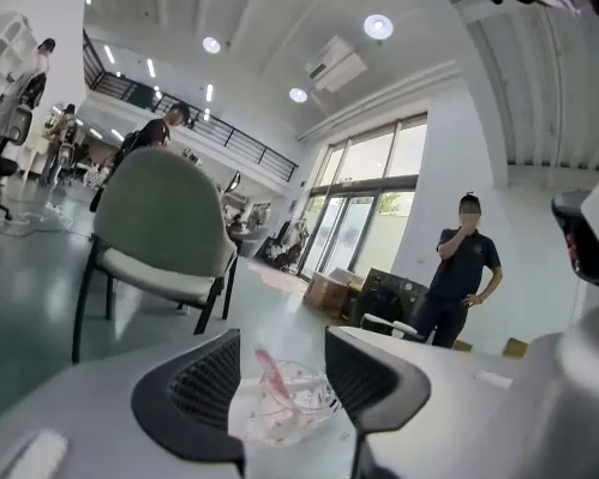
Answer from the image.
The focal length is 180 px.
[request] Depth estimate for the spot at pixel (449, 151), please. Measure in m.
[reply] 2.165 metres.
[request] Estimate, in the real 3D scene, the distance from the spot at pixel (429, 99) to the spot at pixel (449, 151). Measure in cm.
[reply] 149.7 centimetres.
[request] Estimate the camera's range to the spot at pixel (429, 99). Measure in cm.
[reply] 259.9 centimetres.
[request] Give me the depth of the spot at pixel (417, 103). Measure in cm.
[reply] 282.7 centimetres.
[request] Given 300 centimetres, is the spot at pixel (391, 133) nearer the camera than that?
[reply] No.
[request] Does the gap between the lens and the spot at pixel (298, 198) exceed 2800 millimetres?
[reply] Yes.
